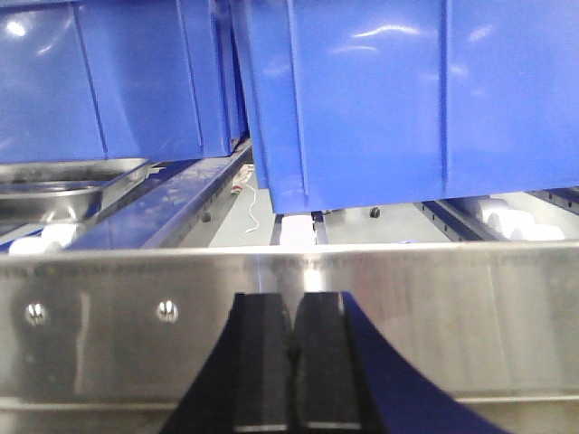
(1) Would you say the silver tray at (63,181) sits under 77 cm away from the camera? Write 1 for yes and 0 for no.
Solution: 1
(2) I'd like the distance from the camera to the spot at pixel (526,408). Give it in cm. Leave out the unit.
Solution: 21.3
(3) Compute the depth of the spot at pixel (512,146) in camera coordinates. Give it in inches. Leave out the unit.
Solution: 12.3
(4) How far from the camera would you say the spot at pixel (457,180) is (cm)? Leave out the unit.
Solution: 32.1
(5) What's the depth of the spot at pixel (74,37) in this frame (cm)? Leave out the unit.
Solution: 44.7
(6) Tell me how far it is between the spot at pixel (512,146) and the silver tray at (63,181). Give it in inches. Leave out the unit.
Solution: 17.4
